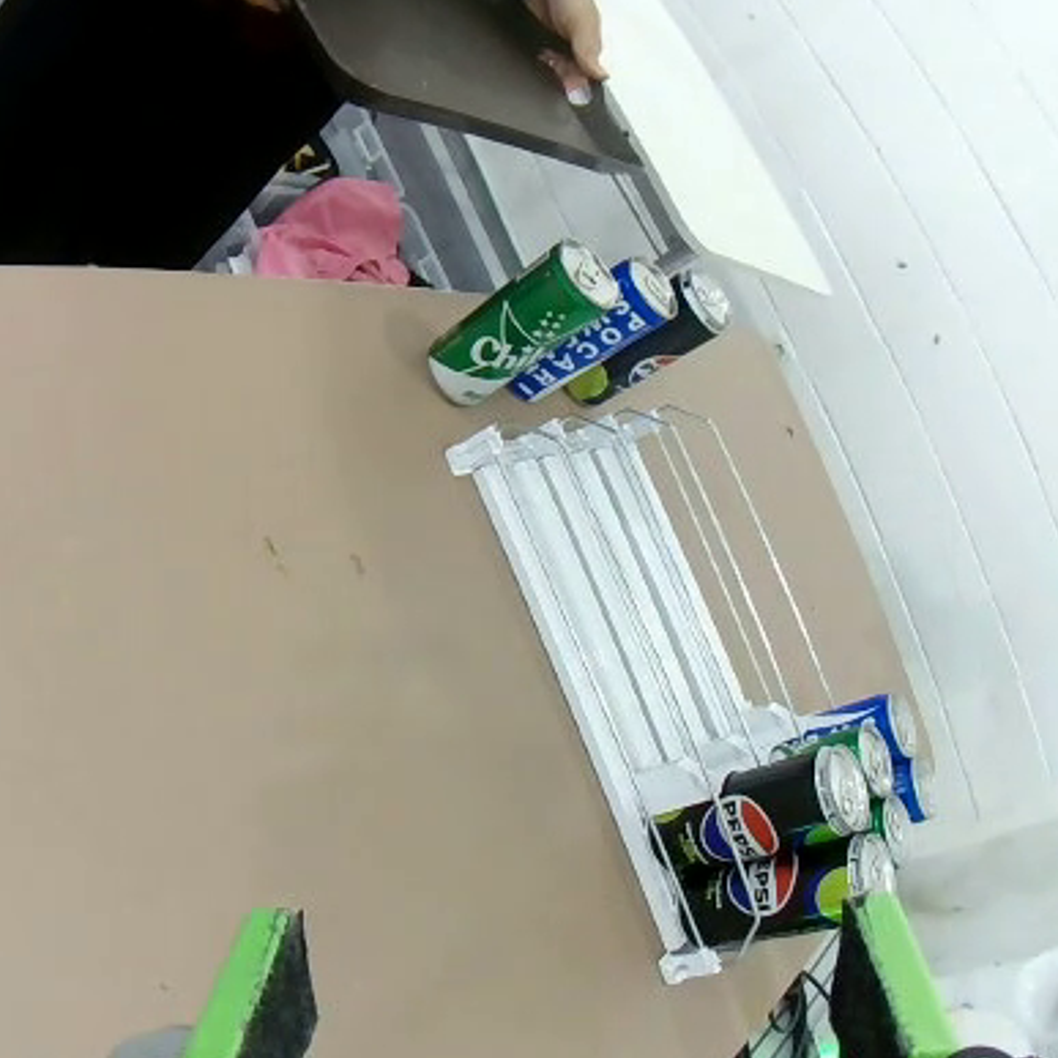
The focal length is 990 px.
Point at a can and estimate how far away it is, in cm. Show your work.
Pixel: (570, 291)
Edges: (496, 292), (541, 351)
Apparent size = √((541 − 496)² + (351 − 292)²) = 74 px
Actual size ≈ 4.6 cm
Depth = focal length × actual size / apparent size = 990 × 4.6 / 74 = 61.5 cm
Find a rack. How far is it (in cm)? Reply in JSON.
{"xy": [624, 512], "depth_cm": 74.7}
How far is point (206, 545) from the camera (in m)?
0.48
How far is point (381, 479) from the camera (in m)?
0.58
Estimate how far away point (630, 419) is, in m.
0.78
